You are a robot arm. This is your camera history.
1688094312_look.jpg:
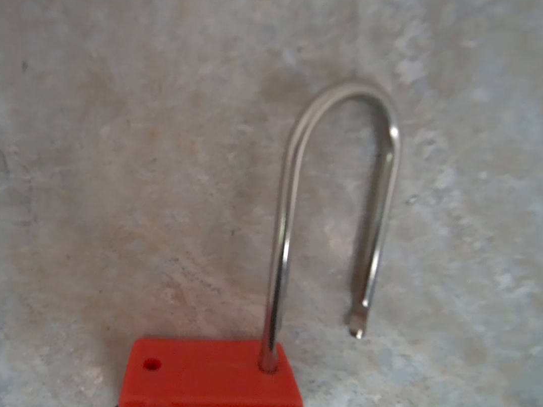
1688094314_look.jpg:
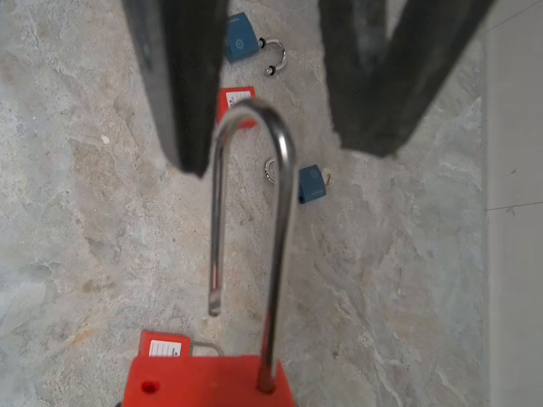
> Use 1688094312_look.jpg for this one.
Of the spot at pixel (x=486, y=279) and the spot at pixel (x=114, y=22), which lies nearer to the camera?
the spot at pixel (x=114, y=22)
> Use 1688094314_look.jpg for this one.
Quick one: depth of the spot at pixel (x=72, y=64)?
approximately 31.1 cm
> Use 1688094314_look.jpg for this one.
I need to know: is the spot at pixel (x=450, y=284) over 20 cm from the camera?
yes
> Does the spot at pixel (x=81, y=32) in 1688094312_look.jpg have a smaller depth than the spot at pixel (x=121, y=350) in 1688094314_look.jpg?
yes
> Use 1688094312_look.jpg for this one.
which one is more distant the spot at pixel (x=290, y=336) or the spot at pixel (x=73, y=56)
the spot at pixel (x=290, y=336)
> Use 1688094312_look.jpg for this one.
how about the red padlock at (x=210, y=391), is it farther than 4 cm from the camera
yes
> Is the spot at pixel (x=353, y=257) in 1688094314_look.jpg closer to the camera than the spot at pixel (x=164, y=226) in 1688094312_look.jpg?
no
